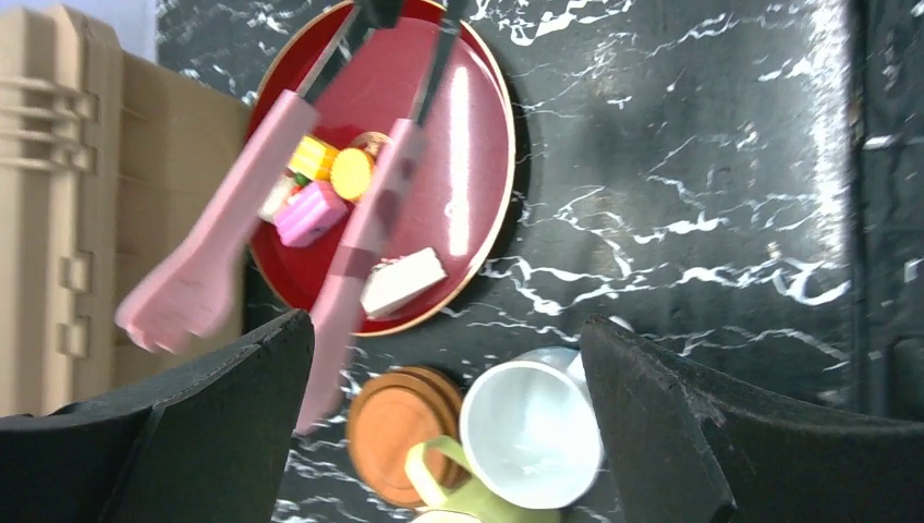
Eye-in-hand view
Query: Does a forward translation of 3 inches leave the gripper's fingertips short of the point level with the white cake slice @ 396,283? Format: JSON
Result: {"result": true}
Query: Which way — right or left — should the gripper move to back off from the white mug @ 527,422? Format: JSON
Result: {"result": "left"}
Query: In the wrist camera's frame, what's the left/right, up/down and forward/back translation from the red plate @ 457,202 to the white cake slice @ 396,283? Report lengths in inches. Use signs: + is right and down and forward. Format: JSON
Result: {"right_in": -2, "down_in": 3, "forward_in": 0}
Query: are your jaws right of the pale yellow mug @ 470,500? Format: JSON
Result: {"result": false}
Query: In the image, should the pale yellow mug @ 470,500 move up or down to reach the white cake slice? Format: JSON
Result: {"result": "up"}
